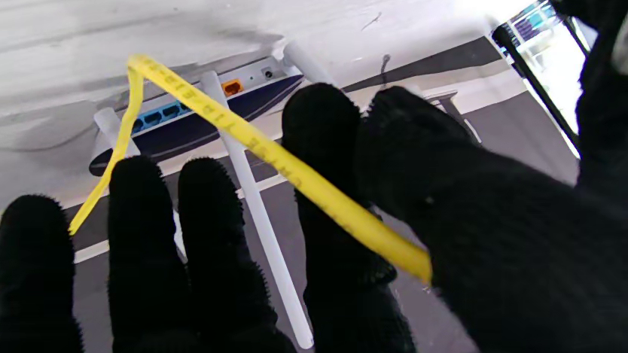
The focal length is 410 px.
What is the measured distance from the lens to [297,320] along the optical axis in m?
0.277

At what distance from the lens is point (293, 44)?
328 millimetres

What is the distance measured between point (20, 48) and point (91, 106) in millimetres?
90

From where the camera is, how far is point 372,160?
7.2 centimetres

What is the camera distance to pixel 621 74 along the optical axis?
9.0cm

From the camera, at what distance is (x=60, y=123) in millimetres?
262

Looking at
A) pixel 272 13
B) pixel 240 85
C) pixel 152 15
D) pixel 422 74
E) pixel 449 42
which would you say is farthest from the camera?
pixel 422 74

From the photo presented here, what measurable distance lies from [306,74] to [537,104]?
37.26 inches

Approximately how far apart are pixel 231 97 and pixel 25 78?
0.155 metres

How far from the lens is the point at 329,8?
315mm

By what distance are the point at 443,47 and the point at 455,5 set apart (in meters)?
0.238

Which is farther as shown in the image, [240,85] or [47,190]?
[47,190]

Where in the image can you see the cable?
[285,166]

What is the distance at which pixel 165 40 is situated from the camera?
0.232 meters

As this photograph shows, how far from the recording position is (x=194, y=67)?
28.8 centimetres

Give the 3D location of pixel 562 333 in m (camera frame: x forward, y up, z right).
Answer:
(0.048, -0.017, 0.027)

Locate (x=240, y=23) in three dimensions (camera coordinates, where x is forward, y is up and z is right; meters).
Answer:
(0.262, 0.101, -0.049)

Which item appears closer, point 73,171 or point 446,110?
point 73,171
